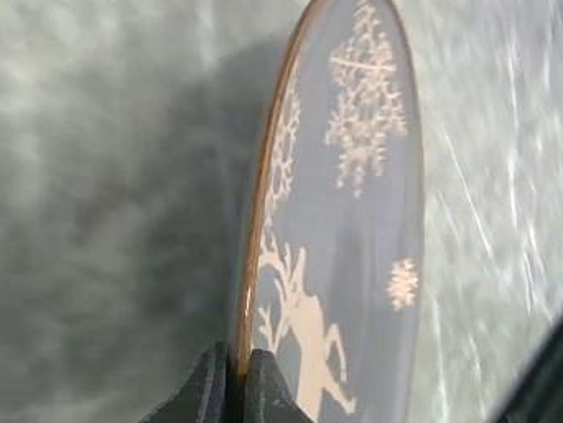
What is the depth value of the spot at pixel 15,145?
7.8in
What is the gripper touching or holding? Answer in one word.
Plate
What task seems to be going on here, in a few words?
Gripping a plate by its rim
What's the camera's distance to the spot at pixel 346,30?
8.2in
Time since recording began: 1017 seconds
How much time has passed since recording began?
1017 seconds have passed since recording began.
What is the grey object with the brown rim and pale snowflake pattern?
It looks like a decorated plate seen at a steep angle.
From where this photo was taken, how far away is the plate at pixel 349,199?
9.7in
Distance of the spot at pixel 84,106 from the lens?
8.4in
